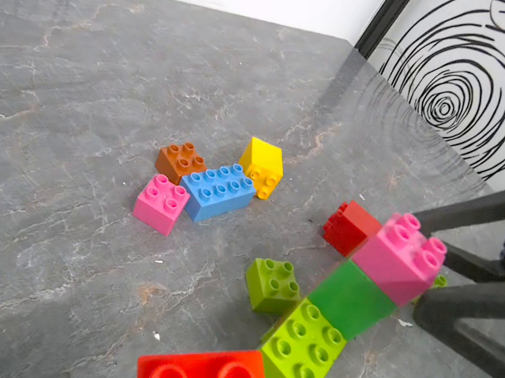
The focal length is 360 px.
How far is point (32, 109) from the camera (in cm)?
29.8
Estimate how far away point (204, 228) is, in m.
0.295
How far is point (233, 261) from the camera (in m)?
0.287
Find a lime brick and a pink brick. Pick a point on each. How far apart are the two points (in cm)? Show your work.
Lime brick: at (302, 346), depth ≈ 19.1 cm
Pink brick: at (398, 259), depth ≈ 16.8 cm
Difference in the image plane ≈ 5.9 cm
Depth difference = 19.1 − 16.8 = 2.3 cm
Total distance = √(difference in the image plane² + depth difference²) = √(5.9² + 2.3²) = 6.3 cm
